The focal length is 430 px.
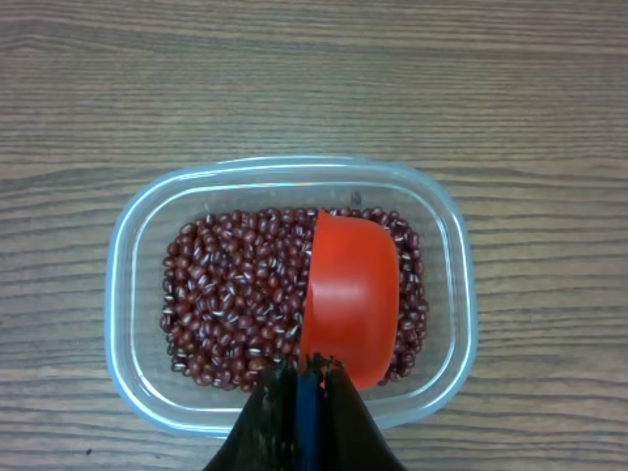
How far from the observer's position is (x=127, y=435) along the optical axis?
0.780 feet

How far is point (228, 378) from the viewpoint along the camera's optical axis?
7.88 inches

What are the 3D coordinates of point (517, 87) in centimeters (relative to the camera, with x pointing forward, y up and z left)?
(28.2, 10.0, -13.7)

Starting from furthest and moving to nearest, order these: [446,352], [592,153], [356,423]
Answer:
[592,153] → [446,352] → [356,423]

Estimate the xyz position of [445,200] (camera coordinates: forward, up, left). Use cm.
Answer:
(18.8, 1.5, -5.8)

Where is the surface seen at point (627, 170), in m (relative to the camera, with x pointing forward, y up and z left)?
(0.275, 0.043, -0.206)

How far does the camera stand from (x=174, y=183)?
0.612 ft

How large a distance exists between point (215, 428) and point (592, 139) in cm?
28.6

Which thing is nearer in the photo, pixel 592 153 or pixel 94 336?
pixel 94 336

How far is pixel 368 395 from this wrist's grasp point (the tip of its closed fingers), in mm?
106

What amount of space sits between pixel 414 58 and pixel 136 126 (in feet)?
0.61

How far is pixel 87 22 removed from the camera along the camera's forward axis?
278mm

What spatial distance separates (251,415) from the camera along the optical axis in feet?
0.23

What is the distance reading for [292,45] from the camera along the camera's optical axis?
0.28m

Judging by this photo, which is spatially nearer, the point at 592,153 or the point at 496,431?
the point at 496,431

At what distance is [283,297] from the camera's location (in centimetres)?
20.7

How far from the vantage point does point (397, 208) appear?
217 mm

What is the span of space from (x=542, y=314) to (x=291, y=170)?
181 millimetres

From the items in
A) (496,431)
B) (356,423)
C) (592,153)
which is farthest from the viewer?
(592,153)

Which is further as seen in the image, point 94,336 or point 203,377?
point 94,336

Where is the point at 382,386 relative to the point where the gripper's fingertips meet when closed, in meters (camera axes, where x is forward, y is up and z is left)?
(0.102, -0.036, -0.031)

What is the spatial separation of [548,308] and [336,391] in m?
0.23

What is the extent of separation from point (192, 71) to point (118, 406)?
20.9 cm

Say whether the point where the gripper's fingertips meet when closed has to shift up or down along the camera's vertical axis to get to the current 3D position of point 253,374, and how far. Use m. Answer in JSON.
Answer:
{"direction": "down", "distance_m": 0.031}

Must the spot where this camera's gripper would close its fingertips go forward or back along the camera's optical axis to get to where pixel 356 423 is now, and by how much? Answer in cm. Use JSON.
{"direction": "back", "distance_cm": 2.9}

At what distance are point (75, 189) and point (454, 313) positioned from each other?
0.23m

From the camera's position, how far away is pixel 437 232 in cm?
20.0
